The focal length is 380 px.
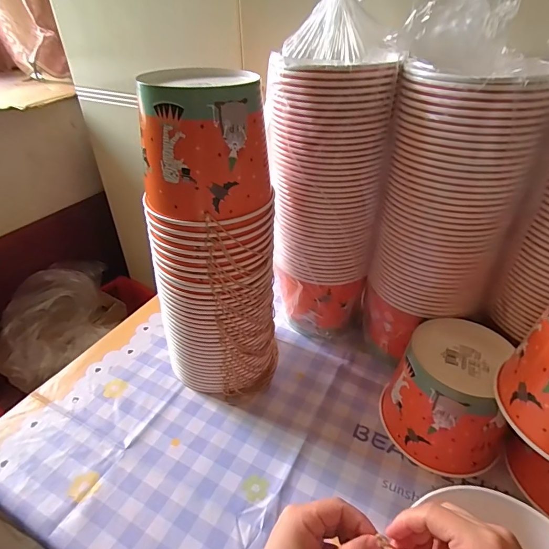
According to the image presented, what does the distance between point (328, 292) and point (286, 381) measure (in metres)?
0.158

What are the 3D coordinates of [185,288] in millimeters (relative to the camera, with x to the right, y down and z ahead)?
(-113, 18, 480)

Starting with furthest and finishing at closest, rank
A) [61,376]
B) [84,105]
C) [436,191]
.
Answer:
[84,105], [61,376], [436,191]

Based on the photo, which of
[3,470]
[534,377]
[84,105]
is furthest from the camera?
[84,105]

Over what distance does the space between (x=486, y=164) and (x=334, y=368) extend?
0.372 metres

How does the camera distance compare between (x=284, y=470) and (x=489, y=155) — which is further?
(x=284, y=470)

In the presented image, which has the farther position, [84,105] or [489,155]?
[84,105]

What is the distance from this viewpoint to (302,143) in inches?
18.81

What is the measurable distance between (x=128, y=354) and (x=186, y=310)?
218 millimetres

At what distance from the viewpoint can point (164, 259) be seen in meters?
0.485

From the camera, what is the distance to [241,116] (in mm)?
388

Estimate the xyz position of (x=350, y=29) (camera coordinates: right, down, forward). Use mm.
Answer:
(88, -284, 441)

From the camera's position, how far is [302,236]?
0.551 m

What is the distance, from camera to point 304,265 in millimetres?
577

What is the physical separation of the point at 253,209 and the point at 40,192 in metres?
1.007

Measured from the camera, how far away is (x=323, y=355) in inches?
25.47

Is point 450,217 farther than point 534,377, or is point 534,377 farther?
point 450,217

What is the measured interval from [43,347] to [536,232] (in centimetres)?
90.0

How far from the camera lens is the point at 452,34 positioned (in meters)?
0.398

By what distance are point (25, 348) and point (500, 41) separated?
37.59 inches

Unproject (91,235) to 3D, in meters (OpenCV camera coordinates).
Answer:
(-0.527, -0.113, 1.096)

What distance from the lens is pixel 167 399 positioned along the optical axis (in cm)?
57.2

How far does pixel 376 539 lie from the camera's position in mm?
284
